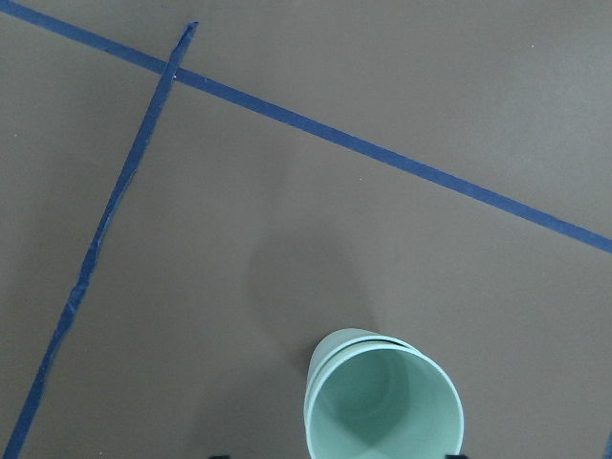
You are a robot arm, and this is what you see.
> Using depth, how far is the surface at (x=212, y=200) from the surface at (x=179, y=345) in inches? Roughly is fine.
4
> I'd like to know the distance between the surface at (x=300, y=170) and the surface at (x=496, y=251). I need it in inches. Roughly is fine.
6
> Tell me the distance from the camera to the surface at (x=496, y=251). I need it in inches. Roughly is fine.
13
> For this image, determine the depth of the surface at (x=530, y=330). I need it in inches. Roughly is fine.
13
